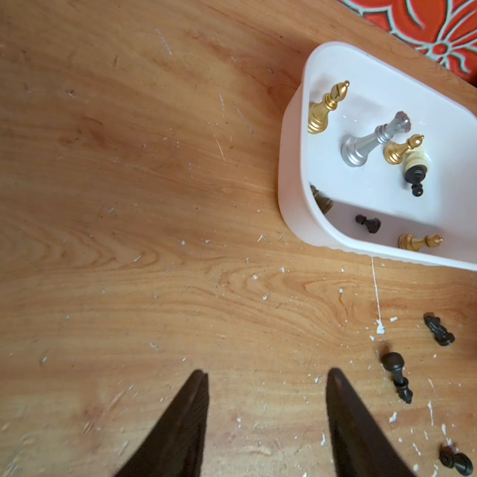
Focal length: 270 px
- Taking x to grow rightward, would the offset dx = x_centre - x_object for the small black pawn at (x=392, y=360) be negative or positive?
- Negative
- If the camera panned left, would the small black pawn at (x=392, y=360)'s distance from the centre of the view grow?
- Yes
